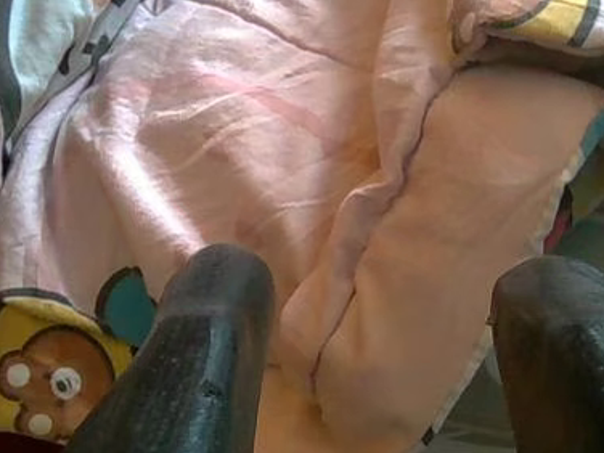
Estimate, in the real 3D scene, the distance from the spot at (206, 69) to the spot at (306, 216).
It comes to 9.3 cm.
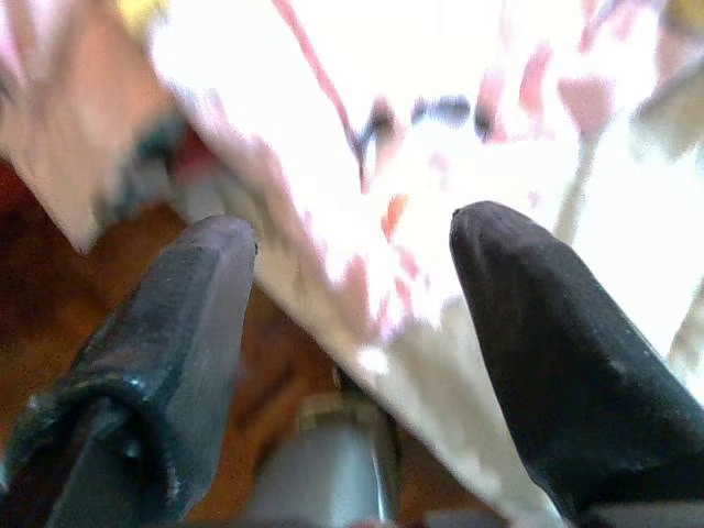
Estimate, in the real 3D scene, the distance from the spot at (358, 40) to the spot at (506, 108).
It comes to 7.9 cm.
